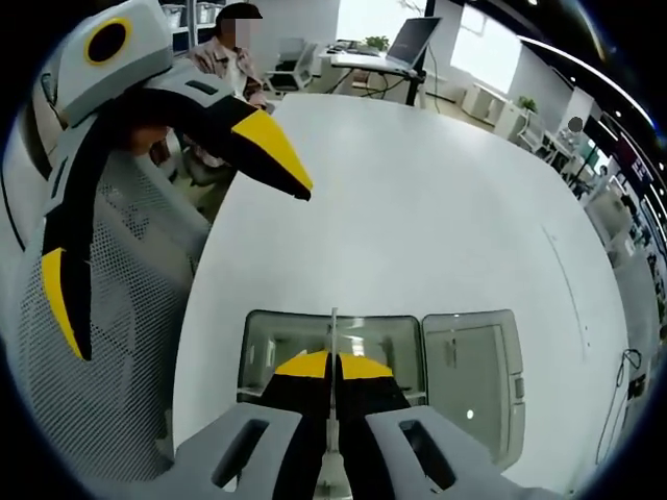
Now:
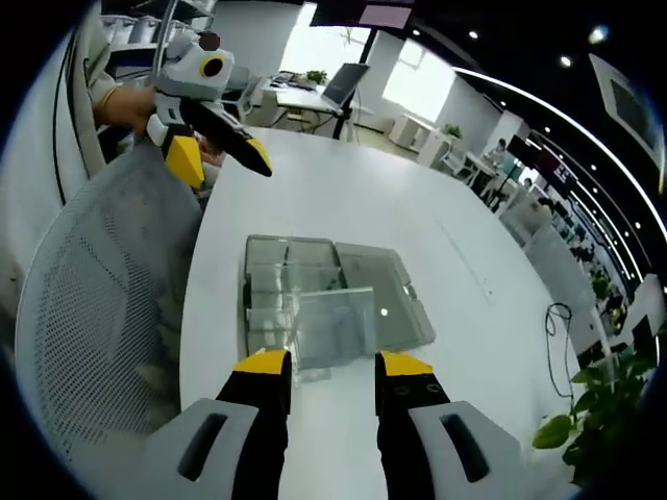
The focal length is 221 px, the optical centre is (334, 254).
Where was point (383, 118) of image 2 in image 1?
[453, 86]
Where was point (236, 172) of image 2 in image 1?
hidden
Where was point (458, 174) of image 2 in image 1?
[536, 152]
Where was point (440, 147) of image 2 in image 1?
[516, 121]
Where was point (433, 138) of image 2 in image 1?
[508, 110]
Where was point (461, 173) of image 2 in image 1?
[539, 152]
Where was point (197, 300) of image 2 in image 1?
[191, 387]
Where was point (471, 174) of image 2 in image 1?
[550, 154]
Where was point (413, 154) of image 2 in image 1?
[489, 127]
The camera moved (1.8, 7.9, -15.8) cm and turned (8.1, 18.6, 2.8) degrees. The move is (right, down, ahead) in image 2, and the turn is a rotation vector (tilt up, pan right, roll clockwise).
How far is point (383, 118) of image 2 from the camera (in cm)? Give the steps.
Match in image 1: (453, 86)
Lens distortion: too large to triangulate
Depth ≈ 418.5 cm
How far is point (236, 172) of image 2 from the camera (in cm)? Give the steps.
Match in image 1: hidden, so can't triangulate
Depth ≈ 43.9 cm
